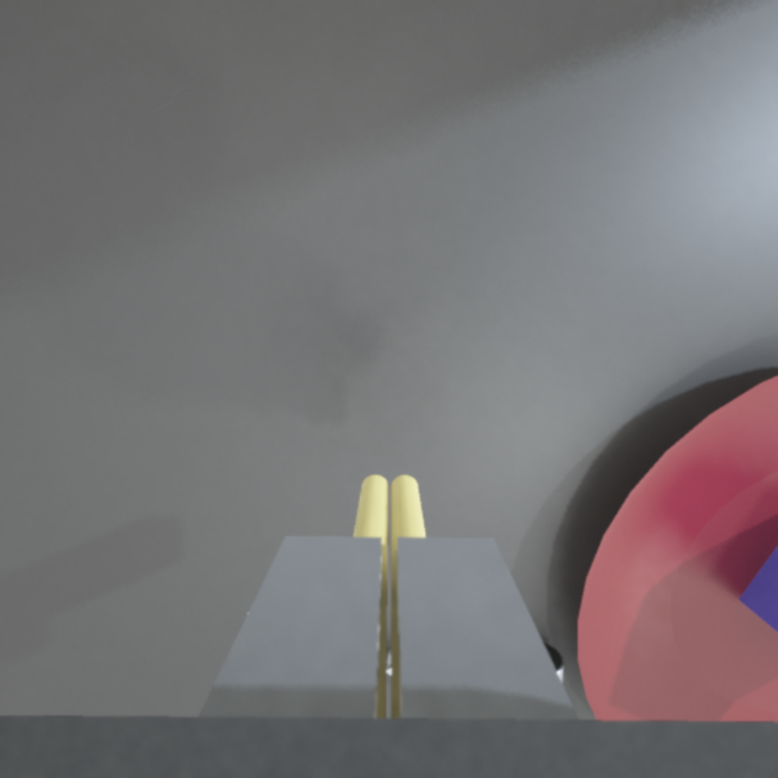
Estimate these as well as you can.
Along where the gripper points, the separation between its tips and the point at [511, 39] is 6 cm.
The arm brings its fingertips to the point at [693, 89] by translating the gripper 12 cm right, 14 cm up and 6 cm forward.
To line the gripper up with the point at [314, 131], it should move 3 cm left and 13 cm up.
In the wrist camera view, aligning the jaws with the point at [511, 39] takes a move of 5 cm right and 16 cm up.
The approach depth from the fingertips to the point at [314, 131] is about 6 cm.
